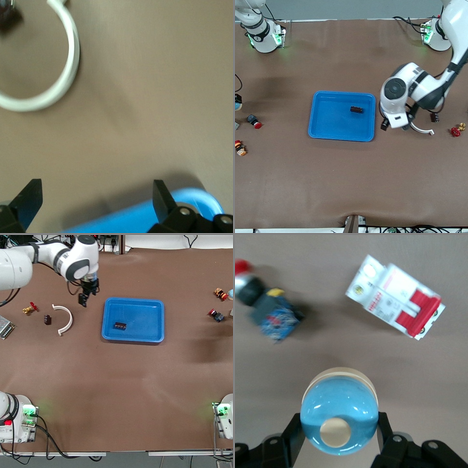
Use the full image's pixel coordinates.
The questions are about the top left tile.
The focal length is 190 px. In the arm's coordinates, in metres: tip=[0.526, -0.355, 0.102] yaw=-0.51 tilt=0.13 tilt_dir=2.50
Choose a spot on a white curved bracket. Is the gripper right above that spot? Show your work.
White curved bracket: at (49, 94)
Spot straight below the gripper: (111, 156)
Gap right in the picture ≈ -0.078 m
Gap up in the picture ≈ 0.089 m
Picture right, in the arm's axes = (cos(yaw), sin(yaw)) = (cos(-0.51), sin(-0.51)) = (0.873, -0.488)
Picture up, in the arm's axes = (-sin(yaw), cos(yaw)) = (0.488, 0.873)
Move = gap right * picture right + gap up * picture up = -0.078 * (0.873, -0.488) + 0.089 * (0.488, 0.873) = (-0.025, 0.116) m
New position = tip + move = (0.526, -0.355) + (-0.025, 0.116) = (0.501, -0.239) m
Length of the move = sqrt((-0.025)^2 + 0.116^2) = 0.119 m
Lined up (within 0.02 m)? 0.119 >= 0.02, so no
